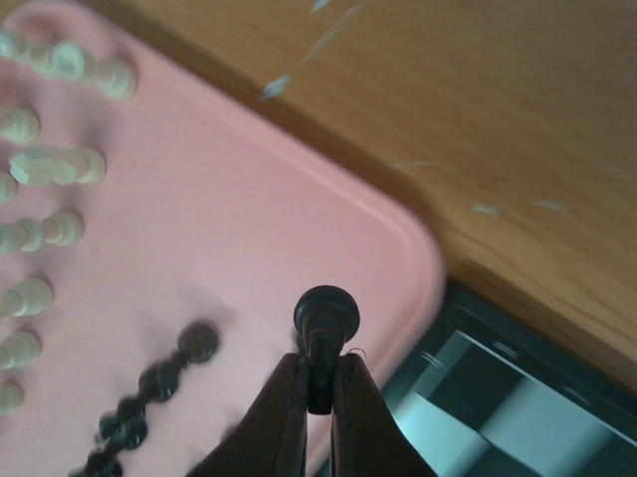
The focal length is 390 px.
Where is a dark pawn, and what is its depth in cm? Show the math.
Position in the image: (197, 342)
Edges: (185, 329), (212, 355)
Span in pixels = √((212 − 185)² + (355 − 329)²) = 37 px
Actual span ≈ 1.8 cm
Distance from the camera = focal length × actual span / span in pixels = 390 × 1.8 / 37 = 19.0 cm
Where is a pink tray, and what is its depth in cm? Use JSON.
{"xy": [217, 218], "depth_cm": 17.8}
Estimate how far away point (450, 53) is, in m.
0.151
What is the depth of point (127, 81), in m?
0.167
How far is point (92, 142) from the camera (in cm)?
18.2
